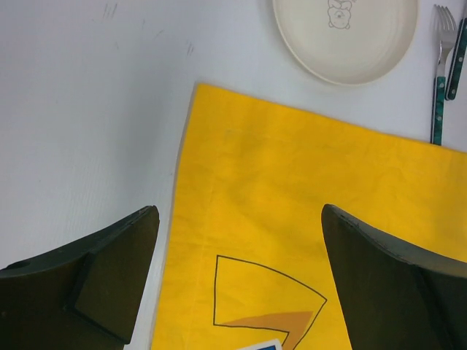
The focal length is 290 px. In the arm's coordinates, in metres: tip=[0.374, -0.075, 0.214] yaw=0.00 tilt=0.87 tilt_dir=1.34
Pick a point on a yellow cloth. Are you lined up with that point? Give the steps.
Yellow cloth: at (263, 163)
Where the gripper would land if it went straight down: (199, 187)
Gap right in the image: about 0.079 m
Gap up in the image: about 0.028 m
Image right, in the arm's axes = (cos(yaw), sin(yaw)) = (cos(0.00), sin(0.00)) = (1.000, 0.000)
Image up, in the arm's axes = (-sin(yaw), cos(yaw)) = (0.000, 1.000)
Move = gap right * image right + gap up * image up = 0.079 * (1.000, 0.000) + 0.028 * (0.000, 1.000) = (0.079, 0.028) m
Goal = tip + move = (0.374, -0.075) + (0.079, 0.028) = (0.453, -0.047) m
Distance to move = sqrt(0.079^2 + 0.028^2) = 0.084 m
Lined up (within 0.02 m)? 0.084 >= 0.02, so no
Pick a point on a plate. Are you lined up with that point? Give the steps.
Plate: at (349, 41)
Where the gripper would land if it went straight down: (199, 187)
Gap right in the image: about 0.197 m
Gap up in the image: about 0.188 m
Image right, in the arm's axes = (cos(yaw), sin(yaw)) = (cos(0.00), sin(0.00)) = (1.000, 0.000)
Image up, in the arm's axes = (-sin(yaw), cos(yaw)) = (0.000, 1.000)
Move = gap right * image right + gap up * image up = 0.197 * (1.000, 0.000) + 0.188 * (0.000, 1.000) = (0.197, 0.188) m
Goal = tip + move = (0.374, -0.075) + (0.197, 0.188) = (0.571, 0.113) m
Distance to move = sqrt(0.197^2 + 0.188^2) = 0.272 m
Lined up (within 0.02 m)? 0.272 >= 0.02, so no
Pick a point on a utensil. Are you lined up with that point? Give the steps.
Utensil: at (454, 72)
Where the gripper would land if it went straight down: (199, 187)
Gap right in the image: about 0.367 m
Gap up in the image: about 0.159 m
Image right, in the arm's axes = (cos(yaw), sin(yaw)) = (cos(0.00), sin(0.00)) = (1.000, 0.000)
Image up, in the arm's axes = (-sin(yaw), cos(yaw)) = (0.000, 1.000)
Move = gap right * image right + gap up * image up = 0.367 * (1.000, 0.000) + 0.159 * (0.000, 1.000) = (0.367, 0.159) m
Goal = tip + move = (0.374, -0.075) + (0.367, 0.159) = (0.741, 0.084) m
Distance to move = sqrt(0.367^2 + 0.159^2) = 0.400 m
Lined up (within 0.02 m)? 0.400 >= 0.02, so no
